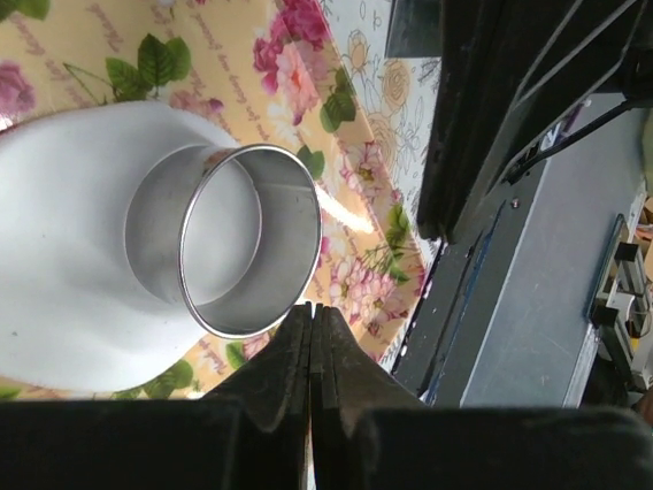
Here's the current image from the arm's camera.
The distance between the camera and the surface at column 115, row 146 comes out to 169 mm.
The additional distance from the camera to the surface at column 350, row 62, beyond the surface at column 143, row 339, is 76 mm.
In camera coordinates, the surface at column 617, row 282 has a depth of 794 mm.
